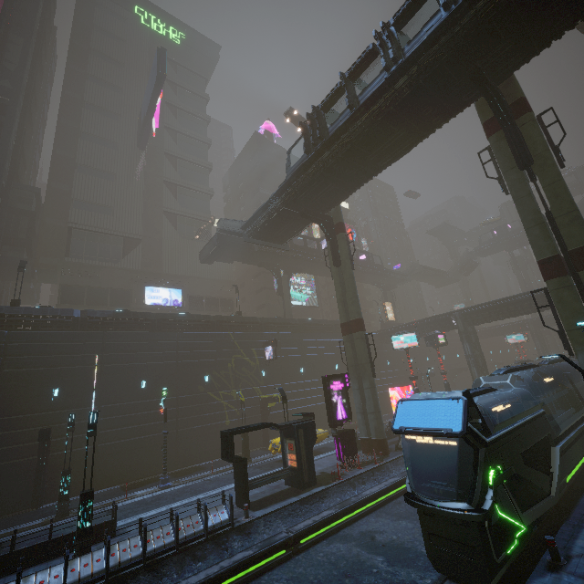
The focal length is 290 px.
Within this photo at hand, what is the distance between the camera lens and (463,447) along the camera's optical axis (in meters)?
10.2

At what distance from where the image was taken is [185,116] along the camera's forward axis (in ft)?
190

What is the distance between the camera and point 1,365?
67.8 ft

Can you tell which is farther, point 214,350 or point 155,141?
point 155,141

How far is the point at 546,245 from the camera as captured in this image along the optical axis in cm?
1466

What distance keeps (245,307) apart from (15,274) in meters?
33.0

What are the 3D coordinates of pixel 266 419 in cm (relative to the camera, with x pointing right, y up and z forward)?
(-261, -1325, 3039)

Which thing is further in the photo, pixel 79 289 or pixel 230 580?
pixel 79 289

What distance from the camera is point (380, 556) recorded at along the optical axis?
454 inches

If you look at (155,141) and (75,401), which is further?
(155,141)

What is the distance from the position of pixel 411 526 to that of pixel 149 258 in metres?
44.1

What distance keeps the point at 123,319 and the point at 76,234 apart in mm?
22040

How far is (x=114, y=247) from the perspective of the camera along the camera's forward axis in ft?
139

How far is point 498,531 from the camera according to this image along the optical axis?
876cm

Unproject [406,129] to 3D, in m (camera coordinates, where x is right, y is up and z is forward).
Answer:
(7.25, 10.31, 18.48)

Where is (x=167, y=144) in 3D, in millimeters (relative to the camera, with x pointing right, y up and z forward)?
(-22461, 26575, 52656)

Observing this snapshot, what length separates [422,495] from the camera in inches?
373

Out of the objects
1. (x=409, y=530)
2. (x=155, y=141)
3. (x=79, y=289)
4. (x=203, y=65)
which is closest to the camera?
(x=409, y=530)

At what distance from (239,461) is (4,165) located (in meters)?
47.3

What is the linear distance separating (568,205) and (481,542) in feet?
49.3

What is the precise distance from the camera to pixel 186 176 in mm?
53688

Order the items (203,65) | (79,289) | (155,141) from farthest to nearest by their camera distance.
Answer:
(203,65) > (155,141) > (79,289)

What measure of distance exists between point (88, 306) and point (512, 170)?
44.9 m
